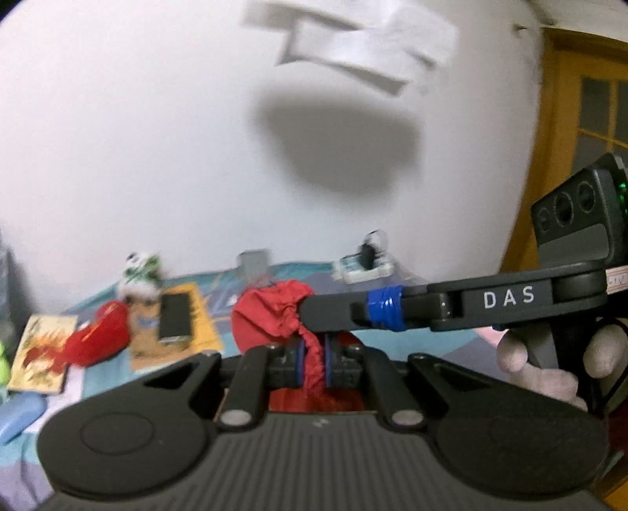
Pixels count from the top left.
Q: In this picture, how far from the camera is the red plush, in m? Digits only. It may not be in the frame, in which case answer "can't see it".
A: 0.405
